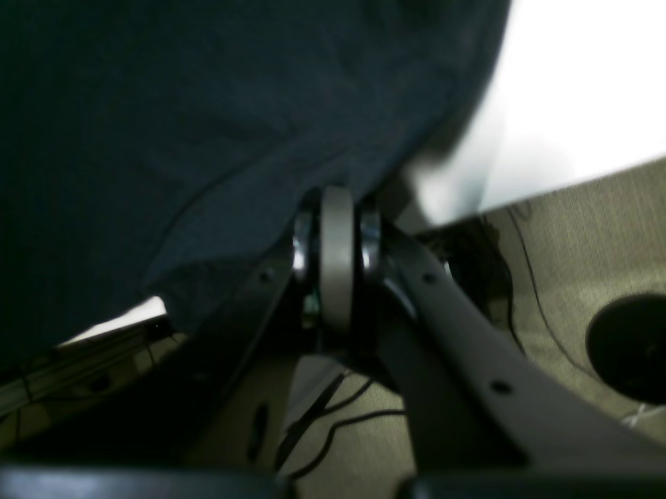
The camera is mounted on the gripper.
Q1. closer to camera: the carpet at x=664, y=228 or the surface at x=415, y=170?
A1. the surface at x=415, y=170

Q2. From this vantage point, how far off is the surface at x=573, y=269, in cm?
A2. 74.8 cm

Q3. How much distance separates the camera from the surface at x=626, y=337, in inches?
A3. 27.9 in

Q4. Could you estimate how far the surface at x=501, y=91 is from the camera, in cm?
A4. 13.0 cm

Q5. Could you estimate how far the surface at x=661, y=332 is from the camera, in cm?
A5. 68.0 cm

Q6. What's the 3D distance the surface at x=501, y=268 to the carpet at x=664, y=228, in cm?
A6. 29.1 cm

